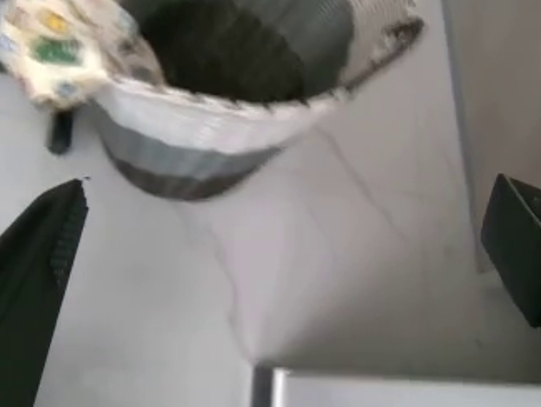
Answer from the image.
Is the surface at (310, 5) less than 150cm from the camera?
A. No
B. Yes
B

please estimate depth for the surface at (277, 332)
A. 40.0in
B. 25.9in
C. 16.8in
A

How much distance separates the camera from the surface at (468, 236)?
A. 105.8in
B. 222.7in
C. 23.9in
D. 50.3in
D

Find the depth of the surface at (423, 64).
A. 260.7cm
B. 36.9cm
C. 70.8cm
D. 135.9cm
D

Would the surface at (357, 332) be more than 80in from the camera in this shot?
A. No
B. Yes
A

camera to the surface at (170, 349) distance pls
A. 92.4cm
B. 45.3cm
A

